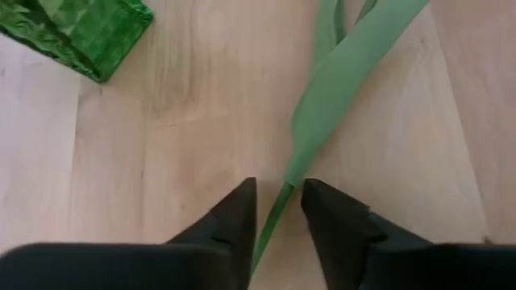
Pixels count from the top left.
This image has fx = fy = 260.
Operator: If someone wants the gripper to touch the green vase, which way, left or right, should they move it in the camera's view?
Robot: Left
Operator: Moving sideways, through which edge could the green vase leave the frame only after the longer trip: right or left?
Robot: Right
